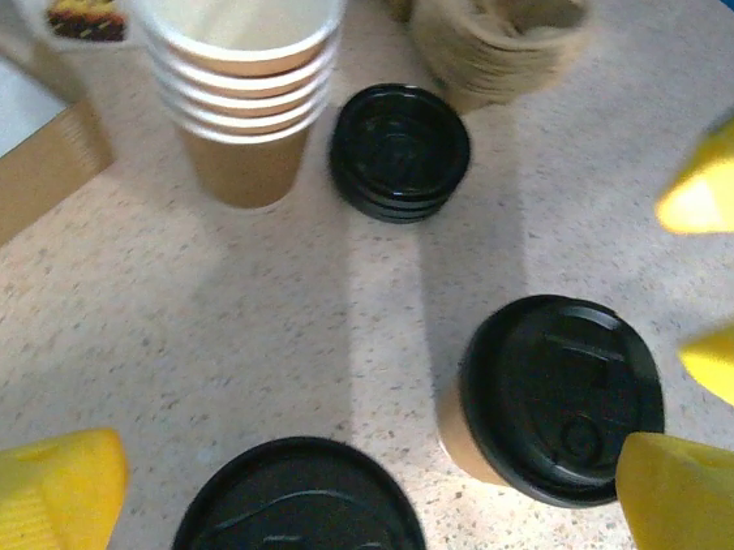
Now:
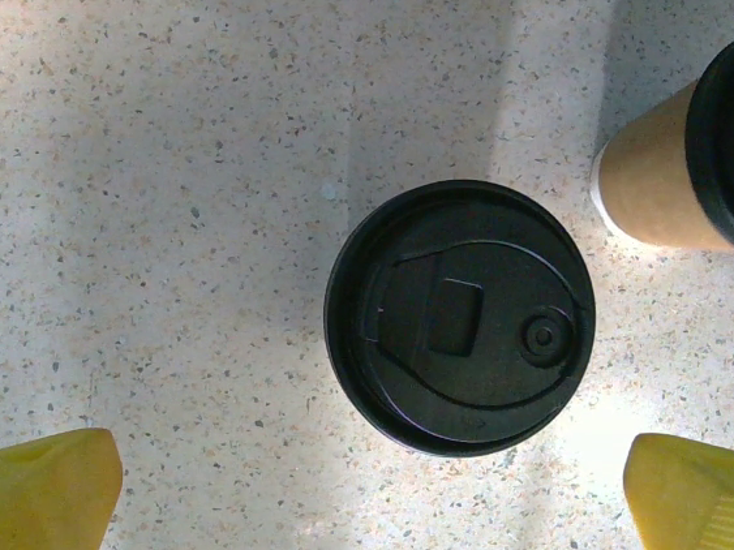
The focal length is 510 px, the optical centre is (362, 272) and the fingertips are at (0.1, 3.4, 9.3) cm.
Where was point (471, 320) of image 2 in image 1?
out of view
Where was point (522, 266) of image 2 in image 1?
[338, 511]
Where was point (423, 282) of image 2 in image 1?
[244, 546]
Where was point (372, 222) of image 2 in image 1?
[201, 495]
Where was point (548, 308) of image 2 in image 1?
[369, 546]
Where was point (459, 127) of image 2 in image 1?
[317, 373]
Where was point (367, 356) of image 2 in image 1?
out of view
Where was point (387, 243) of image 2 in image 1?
[207, 515]
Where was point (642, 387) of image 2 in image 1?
out of view
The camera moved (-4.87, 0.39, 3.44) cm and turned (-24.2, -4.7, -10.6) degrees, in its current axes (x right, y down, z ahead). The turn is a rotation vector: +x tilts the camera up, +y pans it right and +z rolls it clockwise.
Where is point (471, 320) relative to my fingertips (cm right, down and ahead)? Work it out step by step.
Match in image 1: out of view, so can't triangulate
Depth ≈ 15.0 cm
Right of the camera = (x - centre x) · depth / focal length = (471 - 362) · 15.0 / 510 = 3.2 cm
Down from the camera = (y - centre y) · depth / focal length = (320 - 272) · 15.0 / 510 = 1.4 cm
Offset = (right, down, depth) - fingertips = (3.2, 1.4, 15.0) - (0.1, 3.4, 9.3) = (3.1, -2.0, 5.7) cm
Between the fingers? no
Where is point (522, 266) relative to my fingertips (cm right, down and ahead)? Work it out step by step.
Match in image 1: (338, 511)
Lens distortion: small
Corrected for the turn = (338, 511) rotated by (24.2, 4.7, 10.6) degrees = (360, 277)
Disparity in x = 360 - 522 = -162 px
Pixels from centre = 360 - 362 = -2 px
Depth = (focal length · move right - pixels from centre · move ahead) / disparity = (510 · (-4.87) - (-2) · 3.44) / (-162) = (-2483.7 - (-6.88)) / (-162) = -2476.82 / (-162) = 15.3 cm
Right of the camera = (x - centre x) · depth / focal length = (522 - 362) · 15.3 / 510 = 4.8 cm
Down from the camera = (y - centre y) · depth / focal length = (266 - 272) · 15.3 / 510 = -0.2 cm
Offset = (right, down, depth) - fingertips = (4.8, -0.2, 15.3) - (0.1, 3.4, 9.3) = (4.7, -3.6, 6.0) cm
Between the fingers? no
